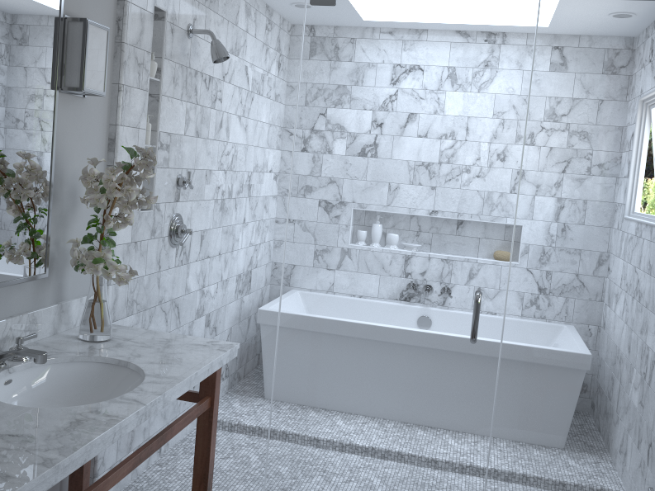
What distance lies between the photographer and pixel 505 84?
728cm

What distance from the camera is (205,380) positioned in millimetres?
2646

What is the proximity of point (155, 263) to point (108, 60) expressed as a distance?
3000mm

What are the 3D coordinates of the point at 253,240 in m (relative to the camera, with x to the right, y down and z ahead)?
(-0.68, -0.05, 6.68)

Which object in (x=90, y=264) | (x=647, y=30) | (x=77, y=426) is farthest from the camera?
(x=647, y=30)

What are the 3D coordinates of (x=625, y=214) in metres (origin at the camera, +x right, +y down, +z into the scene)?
(2.59, -0.27, 6.51)

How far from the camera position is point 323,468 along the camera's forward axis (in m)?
5.07

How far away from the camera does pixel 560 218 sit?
6.77m

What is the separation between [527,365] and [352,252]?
6.27ft

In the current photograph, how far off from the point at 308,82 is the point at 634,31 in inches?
128

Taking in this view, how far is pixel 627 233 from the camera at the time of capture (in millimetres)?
6374

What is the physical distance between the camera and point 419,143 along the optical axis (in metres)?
7.11

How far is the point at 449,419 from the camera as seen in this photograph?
18.4 ft

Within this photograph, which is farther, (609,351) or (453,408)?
(609,351)

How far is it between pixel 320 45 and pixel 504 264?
120 inches

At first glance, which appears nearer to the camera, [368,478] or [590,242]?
[368,478]

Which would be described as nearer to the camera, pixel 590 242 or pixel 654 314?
pixel 654 314

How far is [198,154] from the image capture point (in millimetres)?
6264

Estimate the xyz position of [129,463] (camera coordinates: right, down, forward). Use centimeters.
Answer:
(-55, 61, 203)

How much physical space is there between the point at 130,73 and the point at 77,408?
478cm

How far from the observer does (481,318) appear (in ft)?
21.1

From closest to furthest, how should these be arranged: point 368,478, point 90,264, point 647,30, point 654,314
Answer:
point 90,264 → point 368,478 → point 654,314 → point 647,30

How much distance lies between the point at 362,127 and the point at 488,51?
151 cm
